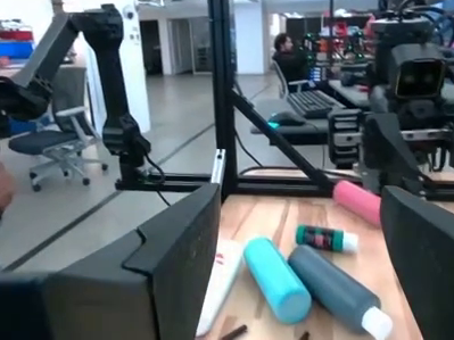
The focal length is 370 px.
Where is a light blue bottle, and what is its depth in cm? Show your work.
Pixel: (282, 288)
Edges: (260, 290), (292, 270)
Span in pixels = √((292 − 260)² + (290 − 270)²) = 38 px
True span ≈ 4.9 cm
Distance = focal length × true span ÷ span in pixels = 370 × 4.9 ÷ 38 = 47.7 cm
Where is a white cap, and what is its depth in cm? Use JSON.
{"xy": [376, 321], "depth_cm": 40.4}
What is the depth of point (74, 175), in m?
3.492
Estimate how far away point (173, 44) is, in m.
5.819
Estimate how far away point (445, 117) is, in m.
0.366
